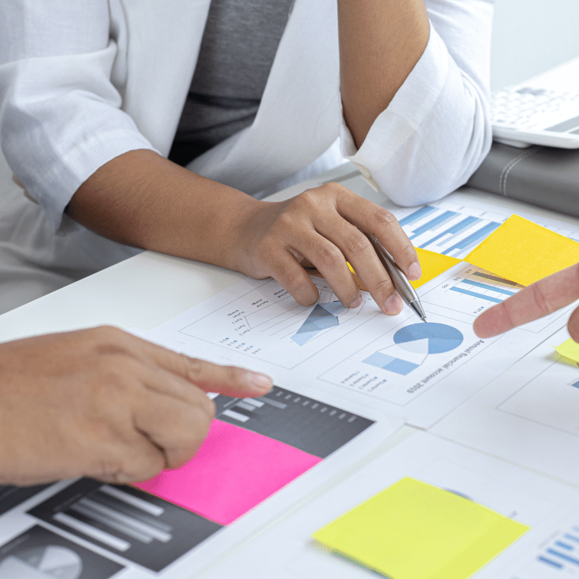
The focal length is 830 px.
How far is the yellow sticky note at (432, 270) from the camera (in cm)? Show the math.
Edge pixels: (410, 282), (461, 260)
Real span ≈ 5.8 cm
Span in pixels = sqrt((461 - 410)^2 + (282 - 260)^2) = 56 px
Distance from the camera = focal length * real span / span in pixels = 830 * 5.8 / 56 = 86.0 cm
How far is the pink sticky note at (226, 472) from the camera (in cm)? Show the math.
Edge pixels: (132, 485), (320, 457)
Real span ≈ 12.9 cm
Span in pixels = sqrt((320 - 132)^2 + (485 - 457)^2) = 190 px
Distance from the camera = focal length * real span / span in pixels = 830 * 12.9 / 190 = 56.4 cm
